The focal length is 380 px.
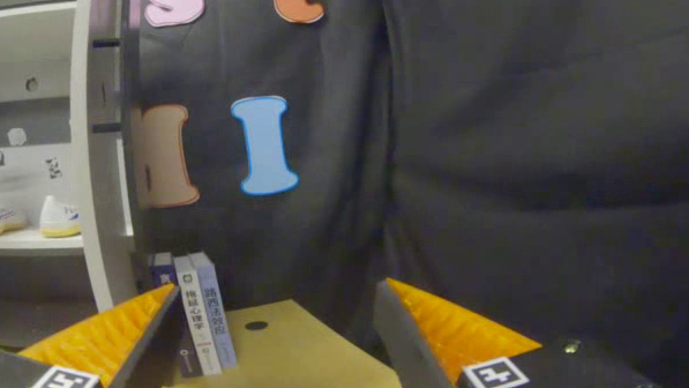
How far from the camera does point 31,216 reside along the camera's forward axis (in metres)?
0.652

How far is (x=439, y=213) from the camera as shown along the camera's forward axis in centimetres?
110.7

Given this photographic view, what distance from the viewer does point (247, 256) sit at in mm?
1103

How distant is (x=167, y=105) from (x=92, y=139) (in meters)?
0.736

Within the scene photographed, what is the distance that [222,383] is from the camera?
599 millimetres

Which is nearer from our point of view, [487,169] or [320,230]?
[487,169]

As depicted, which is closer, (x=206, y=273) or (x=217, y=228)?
(x=206, y=273)

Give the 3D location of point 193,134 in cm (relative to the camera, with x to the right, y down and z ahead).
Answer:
(-43.9, -19.0, 99.8)

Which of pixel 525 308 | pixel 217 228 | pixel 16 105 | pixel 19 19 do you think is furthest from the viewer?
pixel 217 228

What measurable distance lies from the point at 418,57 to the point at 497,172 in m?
0.499

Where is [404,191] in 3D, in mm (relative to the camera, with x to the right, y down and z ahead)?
(201, -7, 1224)

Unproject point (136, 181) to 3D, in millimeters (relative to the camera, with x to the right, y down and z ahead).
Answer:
(-326, -13, 519)

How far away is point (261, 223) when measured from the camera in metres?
1.111

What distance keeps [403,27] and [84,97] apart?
111.6 cm

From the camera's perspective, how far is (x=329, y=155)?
1148mm

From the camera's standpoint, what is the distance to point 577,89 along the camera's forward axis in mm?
684

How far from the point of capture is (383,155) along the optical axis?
124.3 cm

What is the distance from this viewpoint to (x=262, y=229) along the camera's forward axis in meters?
1.116

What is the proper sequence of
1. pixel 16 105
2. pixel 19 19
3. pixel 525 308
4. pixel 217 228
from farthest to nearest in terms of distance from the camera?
pixel 217 228
pixel 525 308
pixel 16 105
pixel 19 19

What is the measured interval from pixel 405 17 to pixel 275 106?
571mm

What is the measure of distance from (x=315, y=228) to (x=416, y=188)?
13.72 inches

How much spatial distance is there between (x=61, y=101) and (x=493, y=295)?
1.272 meters
